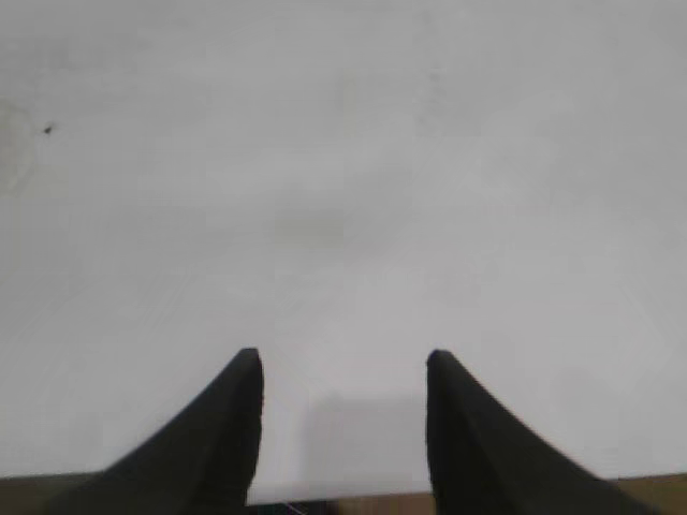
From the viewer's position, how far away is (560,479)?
0.243 feet

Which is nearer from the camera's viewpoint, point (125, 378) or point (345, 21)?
point (125, 378)

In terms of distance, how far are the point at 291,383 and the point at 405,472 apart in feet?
0.229

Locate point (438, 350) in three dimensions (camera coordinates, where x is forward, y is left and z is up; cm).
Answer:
(28.2, -4.7, -5.4)

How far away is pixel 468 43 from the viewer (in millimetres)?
356

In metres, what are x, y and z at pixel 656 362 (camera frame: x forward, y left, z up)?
(0.275, -0.153, -0.058)

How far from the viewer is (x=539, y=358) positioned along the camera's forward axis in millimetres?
279

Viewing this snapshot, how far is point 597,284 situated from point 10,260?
0.323m

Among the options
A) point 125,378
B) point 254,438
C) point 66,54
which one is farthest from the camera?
point 66,54

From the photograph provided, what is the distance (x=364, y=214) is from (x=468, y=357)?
9.7 cm

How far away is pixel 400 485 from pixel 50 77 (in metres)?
0.325

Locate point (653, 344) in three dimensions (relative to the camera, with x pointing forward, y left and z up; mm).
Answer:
(278, -153, -50)

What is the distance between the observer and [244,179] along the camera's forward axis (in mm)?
325

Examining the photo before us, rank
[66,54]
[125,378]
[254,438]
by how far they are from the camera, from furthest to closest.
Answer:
[66,54] → [125,378] → [254,438]

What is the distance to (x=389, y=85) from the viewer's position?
0.347 meters

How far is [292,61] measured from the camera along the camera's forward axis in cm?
35.6

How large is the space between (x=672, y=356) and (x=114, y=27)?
388 millimetres

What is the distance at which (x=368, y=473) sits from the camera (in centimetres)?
26.4

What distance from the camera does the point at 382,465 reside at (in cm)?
26.5

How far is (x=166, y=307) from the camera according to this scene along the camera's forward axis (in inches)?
11.80

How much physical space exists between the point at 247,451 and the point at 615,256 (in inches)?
9.96
